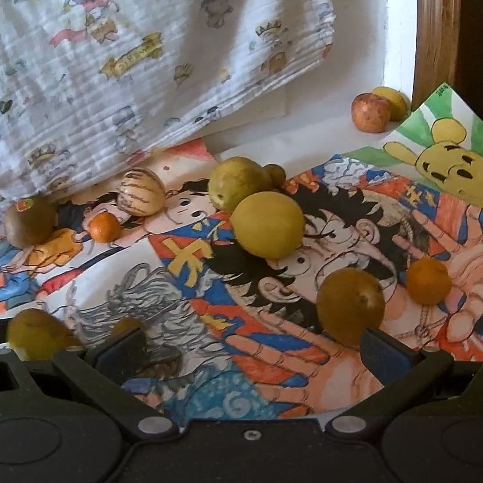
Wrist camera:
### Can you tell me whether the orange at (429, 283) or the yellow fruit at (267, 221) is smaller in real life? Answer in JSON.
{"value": "orange"}

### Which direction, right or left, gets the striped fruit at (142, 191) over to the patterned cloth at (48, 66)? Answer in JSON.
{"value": "left"}

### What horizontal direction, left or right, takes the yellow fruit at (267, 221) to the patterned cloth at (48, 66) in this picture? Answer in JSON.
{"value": "left"}

